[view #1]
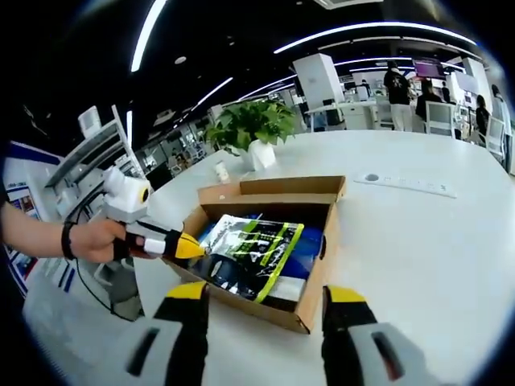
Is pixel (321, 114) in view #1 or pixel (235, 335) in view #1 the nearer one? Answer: Pixel (235, 335) in view #1
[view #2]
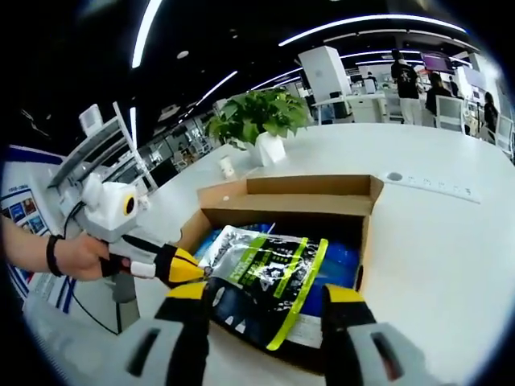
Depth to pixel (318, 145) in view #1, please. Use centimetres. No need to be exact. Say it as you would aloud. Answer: Seventy-four centimetres
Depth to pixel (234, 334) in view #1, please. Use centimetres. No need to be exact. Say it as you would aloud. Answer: Nineteen centimetres
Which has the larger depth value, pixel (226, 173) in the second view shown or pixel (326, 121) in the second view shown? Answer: Pixel (326, 121) in the second view shown
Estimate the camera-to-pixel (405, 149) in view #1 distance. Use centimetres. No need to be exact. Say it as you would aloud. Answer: Forty-four centimetres
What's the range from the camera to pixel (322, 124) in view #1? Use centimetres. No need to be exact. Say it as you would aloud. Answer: Three hundred ninety-three centimetres
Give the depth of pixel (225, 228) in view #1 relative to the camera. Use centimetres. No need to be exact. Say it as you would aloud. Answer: Twenty-eight centimetres
